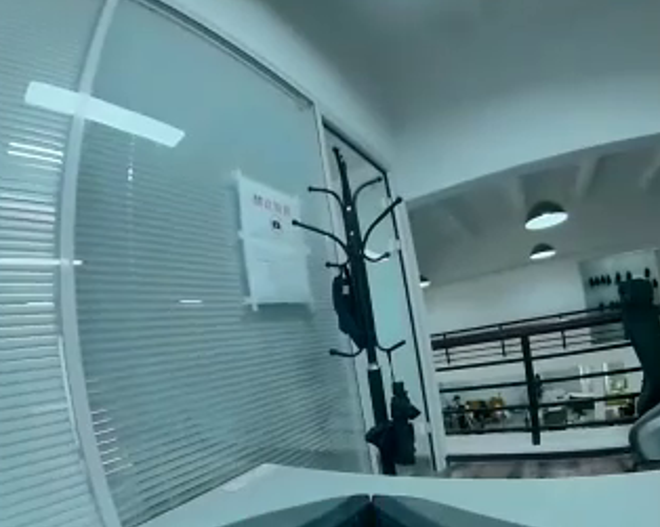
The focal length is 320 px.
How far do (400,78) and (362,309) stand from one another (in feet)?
8.097

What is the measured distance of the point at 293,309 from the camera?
1.187 m

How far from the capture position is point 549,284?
3466 mm

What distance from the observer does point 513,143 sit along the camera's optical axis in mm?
2080

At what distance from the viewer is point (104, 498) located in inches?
19.17

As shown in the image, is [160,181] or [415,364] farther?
[415,364]

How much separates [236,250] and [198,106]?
1.768 feet

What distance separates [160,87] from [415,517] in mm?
1259

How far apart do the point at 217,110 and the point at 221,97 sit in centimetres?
7.8

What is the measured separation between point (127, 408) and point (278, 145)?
3.786 ft

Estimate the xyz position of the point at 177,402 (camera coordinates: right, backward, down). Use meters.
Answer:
(-0.401, -0.734, 0.337)

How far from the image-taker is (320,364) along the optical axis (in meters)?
1.215

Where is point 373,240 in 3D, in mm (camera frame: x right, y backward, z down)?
(276, -2089, -155)

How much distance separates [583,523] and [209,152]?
1.342m

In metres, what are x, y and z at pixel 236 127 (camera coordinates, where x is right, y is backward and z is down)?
(-0.356, -1.221, -0.528)

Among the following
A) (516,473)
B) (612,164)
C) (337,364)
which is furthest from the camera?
(612,164)

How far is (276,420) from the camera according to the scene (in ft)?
3.153

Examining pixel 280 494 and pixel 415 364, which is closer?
pixel 280 494

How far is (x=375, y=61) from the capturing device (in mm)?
2746

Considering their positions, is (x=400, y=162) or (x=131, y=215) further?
(x=400, y=162)

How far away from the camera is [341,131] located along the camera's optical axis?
1973 mm

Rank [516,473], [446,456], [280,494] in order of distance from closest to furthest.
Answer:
1. [280,494]
2. [516,473]
3. [446,456]

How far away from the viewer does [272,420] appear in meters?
0.945
